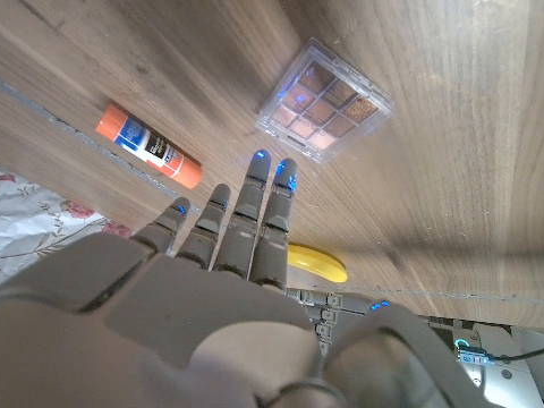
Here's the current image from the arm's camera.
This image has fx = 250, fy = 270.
Relative to the camera, the point at (204, 34) sits at a depth of 16 centimeters.
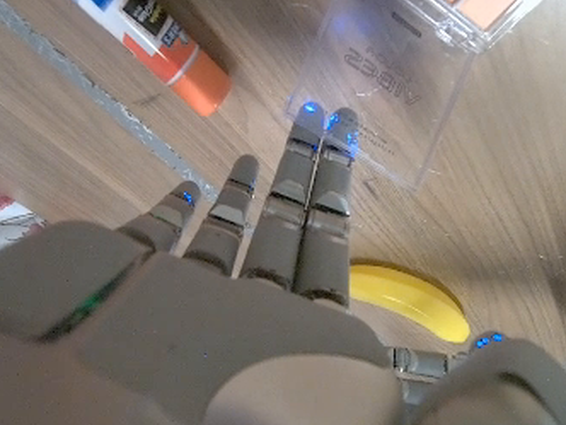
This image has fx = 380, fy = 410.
Relative to the camera, the glue stick at (128, 7) sits at a depth of 18 centimeters.
